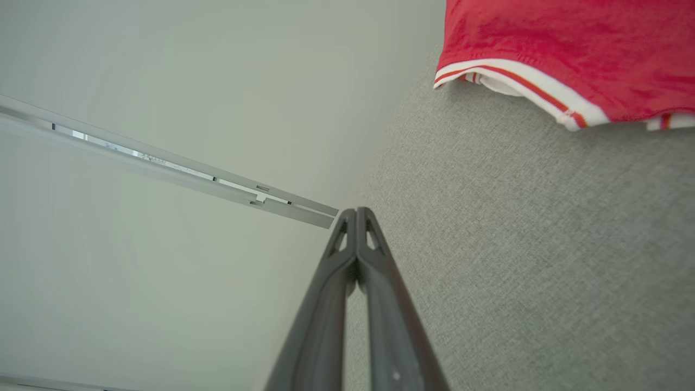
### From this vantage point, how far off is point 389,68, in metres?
0.638

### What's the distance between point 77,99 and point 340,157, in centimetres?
62.9

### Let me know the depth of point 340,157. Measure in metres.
0.738

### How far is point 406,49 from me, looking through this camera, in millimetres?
620

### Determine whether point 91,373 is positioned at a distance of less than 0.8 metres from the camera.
No.

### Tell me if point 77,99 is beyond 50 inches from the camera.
No.

